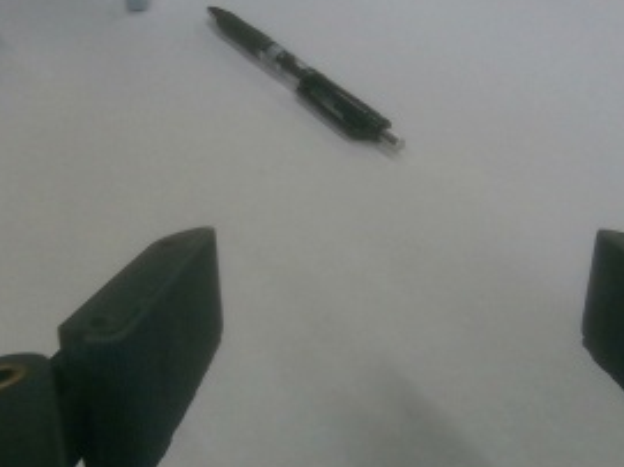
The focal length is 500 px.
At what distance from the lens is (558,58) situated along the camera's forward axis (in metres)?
0.265

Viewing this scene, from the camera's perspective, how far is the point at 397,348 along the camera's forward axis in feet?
0.509

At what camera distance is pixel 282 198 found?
19.7 centimetres

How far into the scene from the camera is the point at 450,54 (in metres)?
0.266

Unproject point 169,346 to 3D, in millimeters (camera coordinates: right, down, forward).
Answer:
(-21, 17, 76)

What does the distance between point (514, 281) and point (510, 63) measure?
0.147 meters

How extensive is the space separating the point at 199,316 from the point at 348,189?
0.122 meters

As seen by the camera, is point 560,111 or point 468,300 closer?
point 468,300

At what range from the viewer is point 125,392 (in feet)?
0.217

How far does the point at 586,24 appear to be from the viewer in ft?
0.954

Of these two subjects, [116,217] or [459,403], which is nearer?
[459,403]

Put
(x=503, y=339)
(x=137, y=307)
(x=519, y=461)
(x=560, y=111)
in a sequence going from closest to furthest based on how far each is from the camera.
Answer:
1. (x=137, y=307)
2. (x=519, y=461)
3. (x=503, y=339)
4. (x=560, y=111)

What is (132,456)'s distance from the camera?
6.9 centimetres

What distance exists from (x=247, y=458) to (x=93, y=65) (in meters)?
0.207

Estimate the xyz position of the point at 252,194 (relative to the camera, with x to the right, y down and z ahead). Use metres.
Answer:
(-0.023, -0.015, 0.198)

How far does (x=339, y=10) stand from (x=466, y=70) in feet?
0.293

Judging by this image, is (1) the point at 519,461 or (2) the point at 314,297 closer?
(1) the point at 519,461

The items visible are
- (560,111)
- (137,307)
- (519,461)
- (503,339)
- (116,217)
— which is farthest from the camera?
(560,111)

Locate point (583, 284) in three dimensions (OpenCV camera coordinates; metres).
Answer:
(0.096, 0.018, 0.170)

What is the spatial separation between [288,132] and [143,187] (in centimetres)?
6.5

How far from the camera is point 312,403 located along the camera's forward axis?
145 millimetres

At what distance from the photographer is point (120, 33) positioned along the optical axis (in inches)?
10.81

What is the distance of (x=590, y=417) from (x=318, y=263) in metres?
0.097
